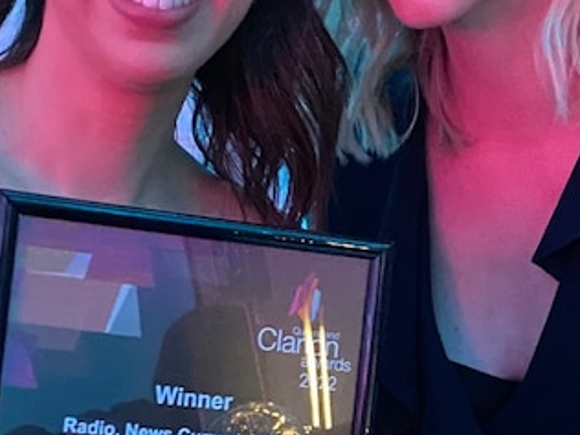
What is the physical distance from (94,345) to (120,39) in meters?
0.46

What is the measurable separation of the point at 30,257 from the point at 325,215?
790 mm

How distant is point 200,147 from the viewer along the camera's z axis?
1662mm

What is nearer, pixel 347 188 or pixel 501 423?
pixel 501 423

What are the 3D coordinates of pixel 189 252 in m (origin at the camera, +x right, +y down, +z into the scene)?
(-0.09, 0.03, 1.01)

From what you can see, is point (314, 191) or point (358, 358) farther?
point (314, 191)

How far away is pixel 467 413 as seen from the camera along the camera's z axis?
1513mm

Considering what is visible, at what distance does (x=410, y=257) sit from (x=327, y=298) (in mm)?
616

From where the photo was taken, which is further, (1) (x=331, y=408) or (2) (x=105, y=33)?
(2) (x=105, y=33)

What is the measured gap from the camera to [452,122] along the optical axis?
5.84 feet

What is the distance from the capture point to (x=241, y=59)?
1.64m

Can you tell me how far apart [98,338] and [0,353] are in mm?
83

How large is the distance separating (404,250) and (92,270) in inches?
29.8

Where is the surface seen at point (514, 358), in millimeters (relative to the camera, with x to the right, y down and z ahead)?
(307, 191, 1585)

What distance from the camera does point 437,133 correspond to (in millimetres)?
1798

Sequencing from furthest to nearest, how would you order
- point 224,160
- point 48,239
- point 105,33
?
point 224,160 > point 105,33 > point 48,239

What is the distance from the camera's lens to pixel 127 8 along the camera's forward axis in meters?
1.30

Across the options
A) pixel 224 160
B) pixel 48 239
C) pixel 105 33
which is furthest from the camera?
pixel 224 160

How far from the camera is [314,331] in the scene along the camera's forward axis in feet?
3.45

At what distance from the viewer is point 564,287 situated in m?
1.53

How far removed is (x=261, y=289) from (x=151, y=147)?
1.68 ft

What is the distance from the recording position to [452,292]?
1.65 metres

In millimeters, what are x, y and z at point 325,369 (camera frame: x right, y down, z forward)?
(33, 137, 1055)
